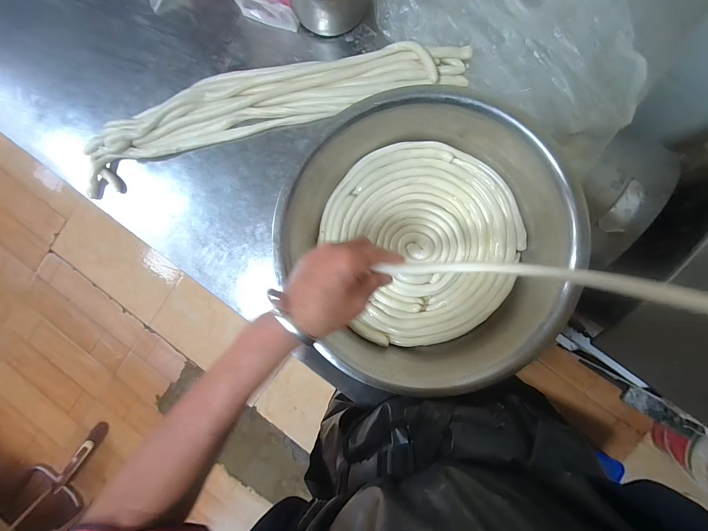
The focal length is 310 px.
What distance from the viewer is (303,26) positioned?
47.3 centimetres

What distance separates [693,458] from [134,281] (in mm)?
2246

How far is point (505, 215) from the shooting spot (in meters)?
0.412

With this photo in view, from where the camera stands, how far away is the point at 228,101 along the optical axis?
0.480 m

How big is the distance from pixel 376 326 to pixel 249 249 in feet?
0.790

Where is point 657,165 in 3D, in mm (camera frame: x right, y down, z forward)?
(543, -179, 547)

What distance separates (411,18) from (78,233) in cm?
164.8

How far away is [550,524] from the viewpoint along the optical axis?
19.1 centimetres

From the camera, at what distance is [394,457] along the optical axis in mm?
312

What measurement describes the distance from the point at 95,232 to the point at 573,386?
7.001 ft

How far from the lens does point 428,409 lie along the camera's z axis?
0.323 meters

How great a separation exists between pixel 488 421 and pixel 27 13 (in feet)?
3.207

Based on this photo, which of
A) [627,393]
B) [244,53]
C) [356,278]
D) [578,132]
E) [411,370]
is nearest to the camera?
[356,278]

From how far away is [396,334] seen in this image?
432 mm

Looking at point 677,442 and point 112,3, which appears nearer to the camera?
point 112,3

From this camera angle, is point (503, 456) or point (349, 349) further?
point (349, 349)

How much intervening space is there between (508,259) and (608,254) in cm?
24.2

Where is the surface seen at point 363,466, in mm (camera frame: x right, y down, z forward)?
(10, 213, 324)

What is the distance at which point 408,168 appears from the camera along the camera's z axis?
43.0cm

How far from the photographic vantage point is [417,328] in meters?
0.429

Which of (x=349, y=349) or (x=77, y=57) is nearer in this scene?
(x=349, y=349)

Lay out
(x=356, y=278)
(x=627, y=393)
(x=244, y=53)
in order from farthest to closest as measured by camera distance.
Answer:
(x=627, y=393)
(x=244, y=53)
(x=356, y=278)

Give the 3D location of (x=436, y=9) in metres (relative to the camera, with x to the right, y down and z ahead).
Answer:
(0.115, -0.357, 0.426)
